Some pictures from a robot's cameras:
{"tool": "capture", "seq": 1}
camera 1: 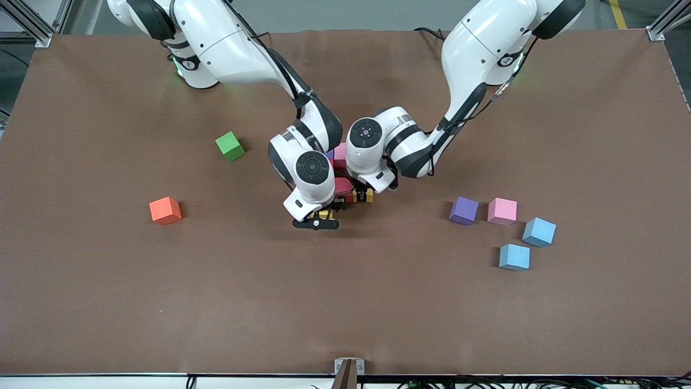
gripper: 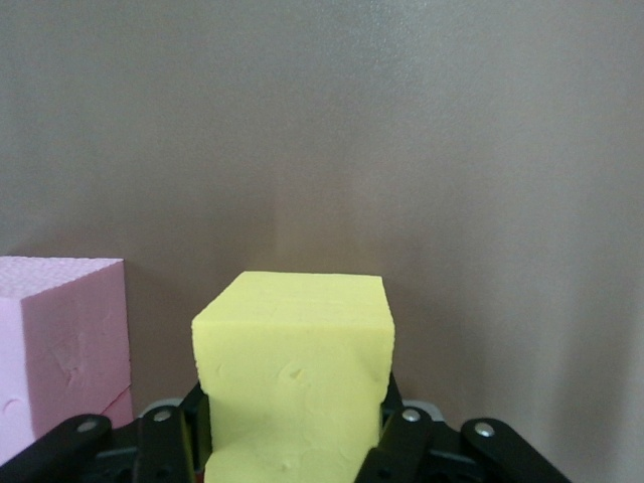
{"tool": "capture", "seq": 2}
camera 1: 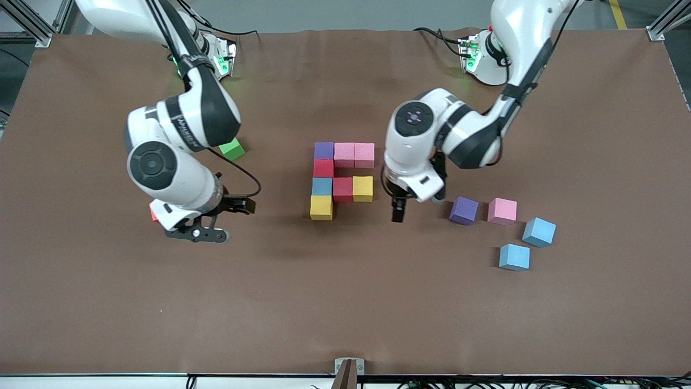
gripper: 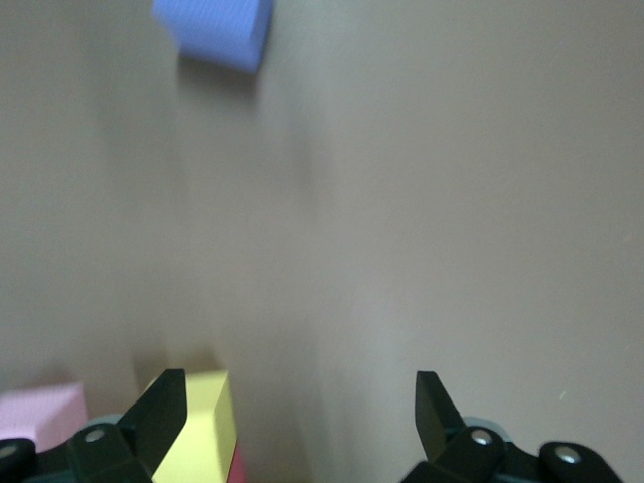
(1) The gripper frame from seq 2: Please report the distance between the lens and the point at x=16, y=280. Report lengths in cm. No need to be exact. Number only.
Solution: 30
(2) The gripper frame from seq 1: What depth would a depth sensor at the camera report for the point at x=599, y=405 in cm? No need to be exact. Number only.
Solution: 18
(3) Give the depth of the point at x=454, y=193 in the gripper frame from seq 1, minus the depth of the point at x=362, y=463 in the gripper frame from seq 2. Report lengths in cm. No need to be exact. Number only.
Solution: -17
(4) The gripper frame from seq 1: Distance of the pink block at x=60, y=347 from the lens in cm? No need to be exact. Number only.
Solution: 14
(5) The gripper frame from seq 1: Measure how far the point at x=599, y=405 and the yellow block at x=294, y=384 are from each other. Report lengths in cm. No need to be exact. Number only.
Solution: 15
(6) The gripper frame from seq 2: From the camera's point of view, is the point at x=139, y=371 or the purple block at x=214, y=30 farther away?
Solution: point at x=139, y=371
